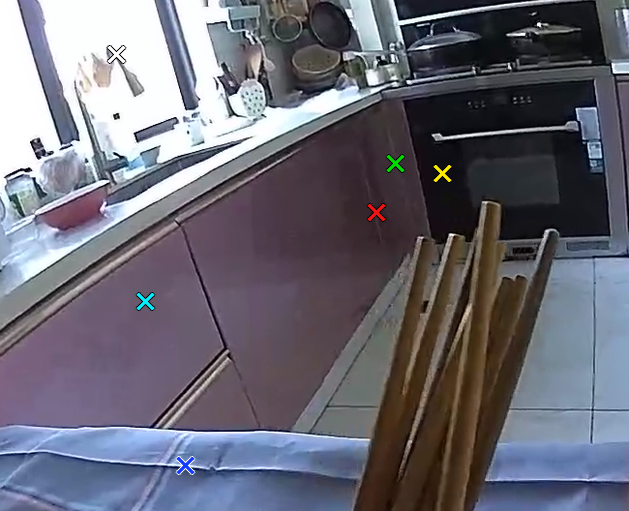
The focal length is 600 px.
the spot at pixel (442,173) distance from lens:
2.4m
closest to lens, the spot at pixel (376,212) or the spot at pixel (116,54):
The spot at pixel (116,54)
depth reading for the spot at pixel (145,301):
1.1m
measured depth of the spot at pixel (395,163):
2.4m
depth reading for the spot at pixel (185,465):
0.4m
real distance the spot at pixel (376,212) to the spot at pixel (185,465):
2.0m
